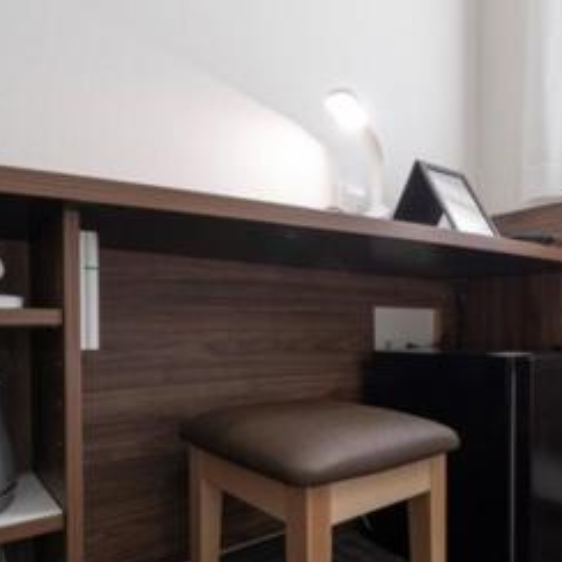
### Compute the depth of the desk lamp @ (367, 134) in camera coordinates.
[a] 1138 millimetres
[b] 635 millimetres
[c] 354 millimetres
[d] 198 millimetres
[a]

